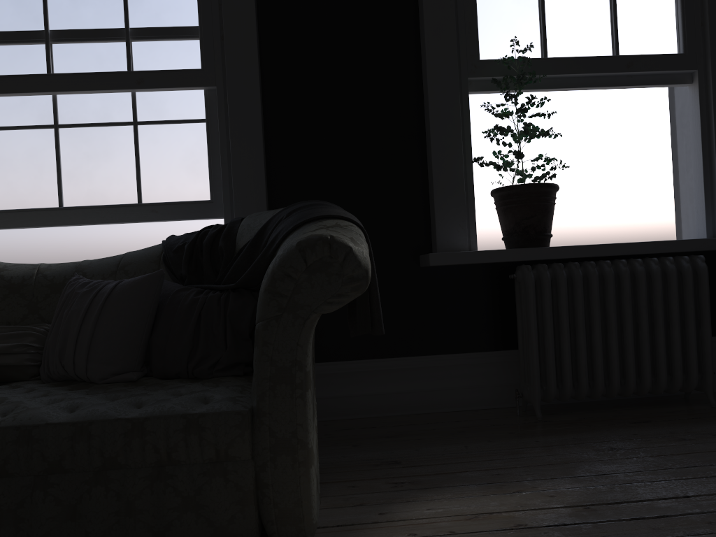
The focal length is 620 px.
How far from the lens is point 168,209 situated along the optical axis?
345cm

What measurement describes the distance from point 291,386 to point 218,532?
48 cm

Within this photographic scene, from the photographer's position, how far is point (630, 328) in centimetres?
330

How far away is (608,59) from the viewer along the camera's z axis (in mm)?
3575

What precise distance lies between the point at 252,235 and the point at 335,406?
1.32 m

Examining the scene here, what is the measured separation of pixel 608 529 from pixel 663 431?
4.03 feet

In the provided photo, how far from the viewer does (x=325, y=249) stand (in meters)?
1.87

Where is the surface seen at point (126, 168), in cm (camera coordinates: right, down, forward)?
(-129, -63, 346)

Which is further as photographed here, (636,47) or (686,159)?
(686,159)

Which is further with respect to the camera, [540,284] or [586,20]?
[586,20]

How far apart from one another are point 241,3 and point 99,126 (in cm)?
104

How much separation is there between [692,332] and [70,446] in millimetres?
3043

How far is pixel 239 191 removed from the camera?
3396 mm

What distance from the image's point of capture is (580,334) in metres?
3.28

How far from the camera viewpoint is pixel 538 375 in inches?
128

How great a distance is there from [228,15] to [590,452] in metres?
2.87

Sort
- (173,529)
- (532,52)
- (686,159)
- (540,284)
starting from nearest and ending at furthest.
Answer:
1. (173,529)
2. (540,284)
3. (532,52)
4. (686,159)

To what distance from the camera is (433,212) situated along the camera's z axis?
11.5 ft

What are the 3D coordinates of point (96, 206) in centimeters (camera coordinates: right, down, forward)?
(-145, -41, 342)

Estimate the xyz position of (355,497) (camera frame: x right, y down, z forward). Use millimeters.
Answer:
(-9, 792, 2268)

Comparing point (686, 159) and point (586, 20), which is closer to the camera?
point (586, 20)

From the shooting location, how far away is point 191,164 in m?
3.48

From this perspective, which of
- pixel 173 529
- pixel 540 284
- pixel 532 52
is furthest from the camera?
pixel 532 52
